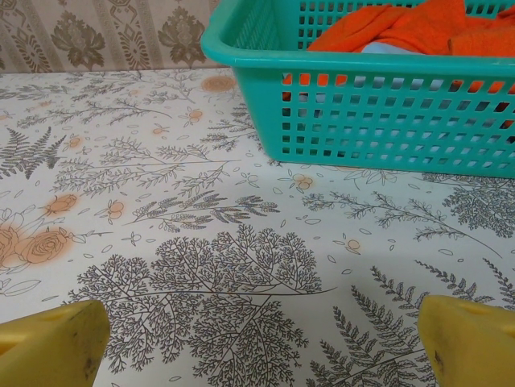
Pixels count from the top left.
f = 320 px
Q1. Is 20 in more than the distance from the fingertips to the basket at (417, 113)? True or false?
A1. True.

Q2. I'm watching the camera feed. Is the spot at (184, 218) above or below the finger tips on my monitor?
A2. Above.

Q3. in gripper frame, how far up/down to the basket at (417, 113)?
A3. 1.3 in up.

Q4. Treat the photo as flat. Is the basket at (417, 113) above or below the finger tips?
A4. Above.

